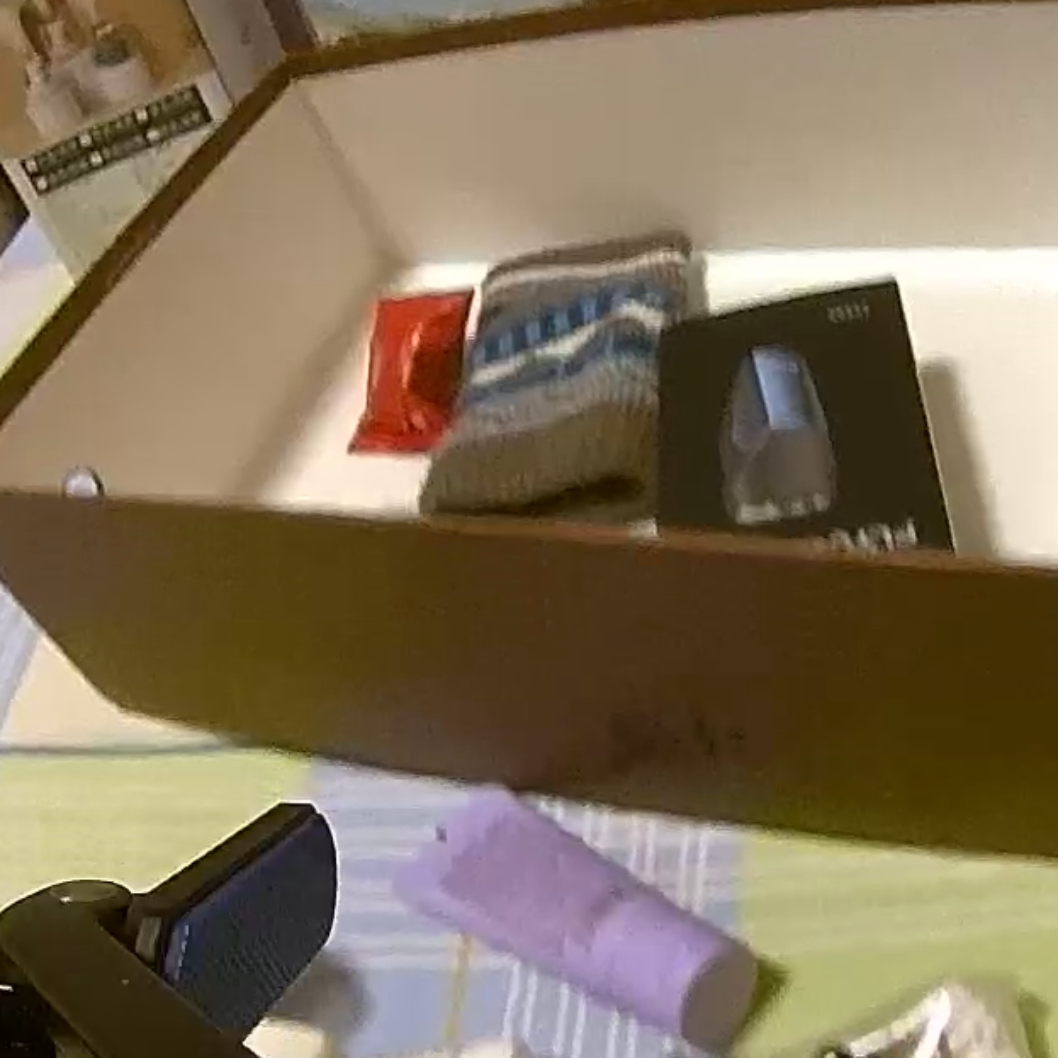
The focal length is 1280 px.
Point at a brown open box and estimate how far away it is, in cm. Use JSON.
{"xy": [585, 669], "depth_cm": 29.0}
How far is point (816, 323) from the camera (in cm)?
39.0
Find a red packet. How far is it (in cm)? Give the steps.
Position in the image: (415, 371)
Edge pixels: (396, 456), (425, 290)
Size in pixels = √((425 − 396)² + (456 − 290)²) = 169 px
Physical size ≈ 6.4 cm
Depth = focal length × physical size ÷ size in pixels = 1280 × 6.4 ÷ 169 = 48.5 cm
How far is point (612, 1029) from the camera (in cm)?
30.1
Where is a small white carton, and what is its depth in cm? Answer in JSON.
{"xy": [106, 39], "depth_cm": 53.7}
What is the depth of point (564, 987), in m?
0.313
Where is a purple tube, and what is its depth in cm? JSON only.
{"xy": [590, 922], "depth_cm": 29.5}
